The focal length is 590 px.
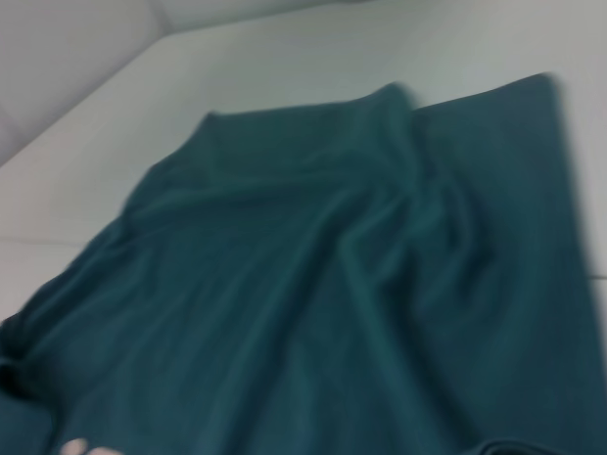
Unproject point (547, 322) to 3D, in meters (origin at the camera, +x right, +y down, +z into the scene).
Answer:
(0.143, 0.056, 0.350)

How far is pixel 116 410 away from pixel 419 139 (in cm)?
34.3

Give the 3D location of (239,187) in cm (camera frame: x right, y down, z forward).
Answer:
(-6.4, -4.0, 59.3)

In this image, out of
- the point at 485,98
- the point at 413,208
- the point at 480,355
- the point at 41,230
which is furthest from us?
the point at 41,230

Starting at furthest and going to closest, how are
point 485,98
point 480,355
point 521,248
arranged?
1. point 485,98
2. point 521,248
3. point 480,355

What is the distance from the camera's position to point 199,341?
43.9cm

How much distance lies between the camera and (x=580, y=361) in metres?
0.323

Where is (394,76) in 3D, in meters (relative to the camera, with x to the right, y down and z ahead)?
(0.105, -0.175, 0.690)

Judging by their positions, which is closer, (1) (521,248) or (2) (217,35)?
(1) (521,248)

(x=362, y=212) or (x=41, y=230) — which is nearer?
(x=362, y=212)

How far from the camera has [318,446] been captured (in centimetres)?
33.3

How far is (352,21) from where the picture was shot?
0.885 metres

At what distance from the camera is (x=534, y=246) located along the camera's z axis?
404 millimetres

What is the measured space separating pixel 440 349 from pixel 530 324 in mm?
55

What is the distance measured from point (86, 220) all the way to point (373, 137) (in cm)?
33.1

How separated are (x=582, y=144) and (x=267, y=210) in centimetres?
27.0

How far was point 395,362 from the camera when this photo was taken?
354 mm

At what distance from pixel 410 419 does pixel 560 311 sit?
113mm

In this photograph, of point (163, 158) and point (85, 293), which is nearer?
point (85, 293)

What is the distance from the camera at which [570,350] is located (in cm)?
33.0

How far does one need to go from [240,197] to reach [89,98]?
56.7 centimetres

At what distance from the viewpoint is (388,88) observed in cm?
63.1

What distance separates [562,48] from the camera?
610 mm
